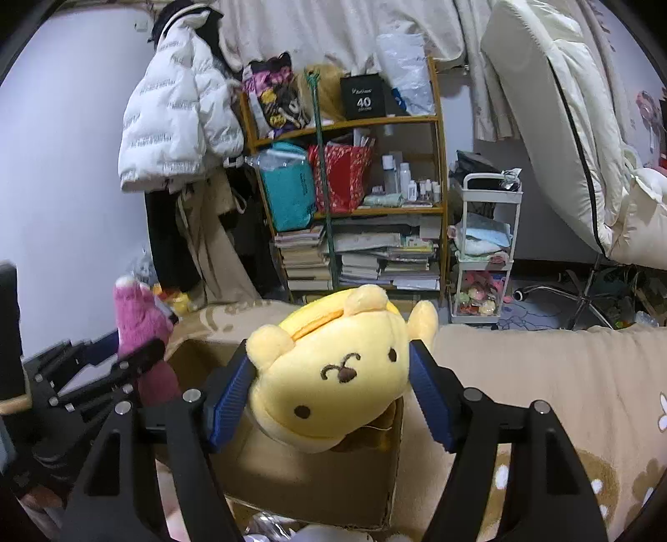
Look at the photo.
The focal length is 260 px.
From where this photo was taken, how far away is the box near (x=292, y=471)? No need to be exact.
Answer:
around 9 in
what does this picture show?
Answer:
A gripper holding a yellow plush toy above a cardboard box in a cluttered room.
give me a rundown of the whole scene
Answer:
A black gripper with blue pads is holding a yellow plush toy over a cardboard box on a beige patterned cloth. Behind it are a shelf packed with bags, bottles and papers, and a small white cart. A white puffy jacket hangs on the left, and another dark arm with a pink fuzzy item is at the left edge.
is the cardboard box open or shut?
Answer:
Open at the top
For this image, determine the depth of the yellow plush near (x=334, y=371). No need to be exact.
Answer:
around 4 in
